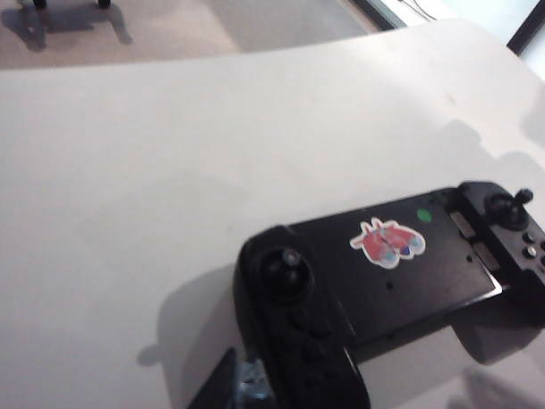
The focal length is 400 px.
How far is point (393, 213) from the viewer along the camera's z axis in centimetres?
27.2

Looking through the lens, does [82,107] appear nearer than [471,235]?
No

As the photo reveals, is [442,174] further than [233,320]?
Yes

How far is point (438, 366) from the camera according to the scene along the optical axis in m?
0.249

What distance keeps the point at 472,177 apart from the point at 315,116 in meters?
0.147

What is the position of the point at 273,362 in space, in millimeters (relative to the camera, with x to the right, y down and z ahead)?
(0, 75, 194)

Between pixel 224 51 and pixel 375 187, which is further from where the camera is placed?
pixel 224 51

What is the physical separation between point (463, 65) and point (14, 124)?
0.442 meters

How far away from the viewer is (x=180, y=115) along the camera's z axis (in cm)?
31.9

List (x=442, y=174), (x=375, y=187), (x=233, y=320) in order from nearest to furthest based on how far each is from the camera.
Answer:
(x=233, y=320) → (x=375, y=187) → (x=442, y=174)

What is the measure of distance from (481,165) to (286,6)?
1713 mm

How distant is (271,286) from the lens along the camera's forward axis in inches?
8.24

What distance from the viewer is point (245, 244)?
225 mm

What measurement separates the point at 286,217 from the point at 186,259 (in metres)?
0.076

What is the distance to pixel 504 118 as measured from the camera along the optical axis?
41.7 centimetres

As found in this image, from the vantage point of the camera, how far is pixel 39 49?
1345mm

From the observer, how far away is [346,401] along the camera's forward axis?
185 mm

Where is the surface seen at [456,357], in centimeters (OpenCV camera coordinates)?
(11.6, 9.6, 25.5)

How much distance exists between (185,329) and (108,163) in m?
0.127

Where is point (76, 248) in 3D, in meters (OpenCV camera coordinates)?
(-0.115, 0.026, 0.241)

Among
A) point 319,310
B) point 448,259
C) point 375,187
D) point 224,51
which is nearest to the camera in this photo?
point 319,310

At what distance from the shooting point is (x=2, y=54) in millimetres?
1301

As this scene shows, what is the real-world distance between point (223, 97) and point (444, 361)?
0.836 feet
